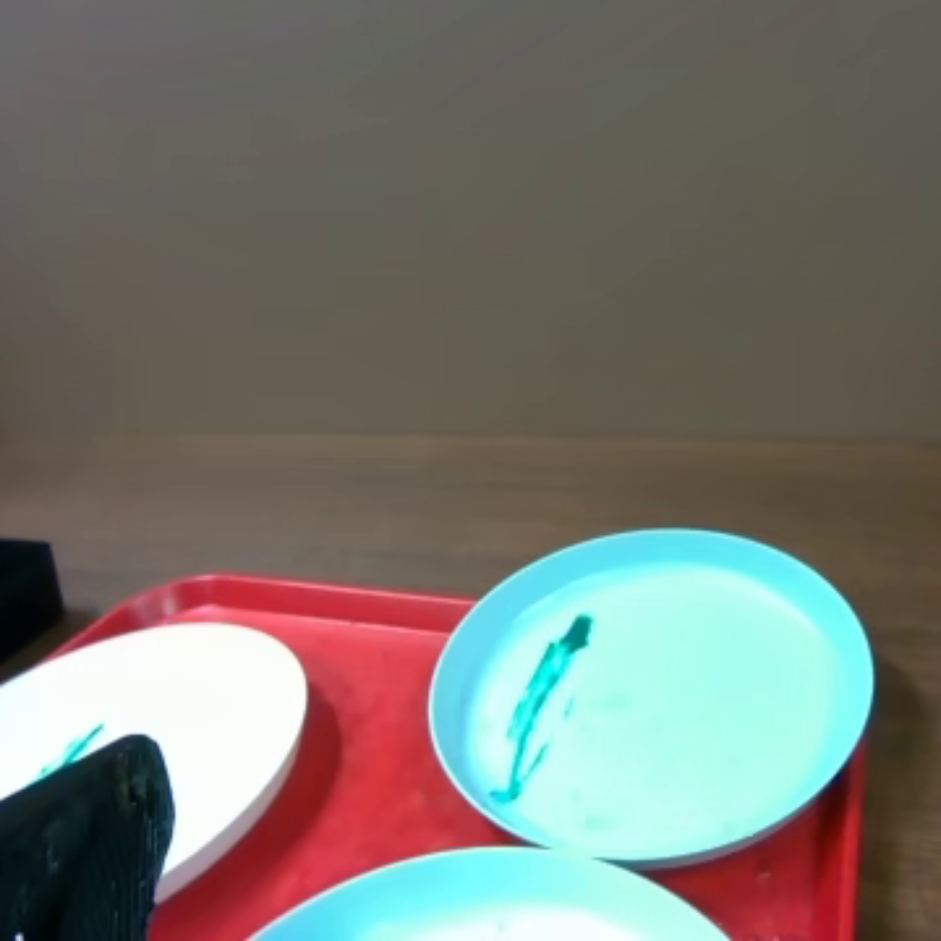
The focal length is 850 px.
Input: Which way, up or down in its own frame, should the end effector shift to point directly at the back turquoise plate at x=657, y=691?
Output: You'd move down.
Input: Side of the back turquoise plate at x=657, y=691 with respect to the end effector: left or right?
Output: It's right for the back turquoise plate.
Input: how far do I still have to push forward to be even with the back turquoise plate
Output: About 22.2 cm along the axis.
